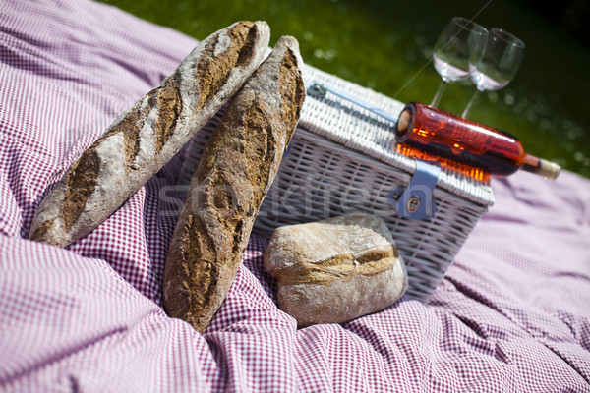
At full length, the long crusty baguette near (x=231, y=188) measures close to 0.386 meters.
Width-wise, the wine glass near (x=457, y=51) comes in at 0.071 meters.
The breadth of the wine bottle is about 0.072 meters.
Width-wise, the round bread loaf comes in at 0.187 meters.
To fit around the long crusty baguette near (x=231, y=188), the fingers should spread 0.094 meters.
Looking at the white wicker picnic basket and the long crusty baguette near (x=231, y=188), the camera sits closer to the long crusty baguette.
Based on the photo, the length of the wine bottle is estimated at 0.259 meters.
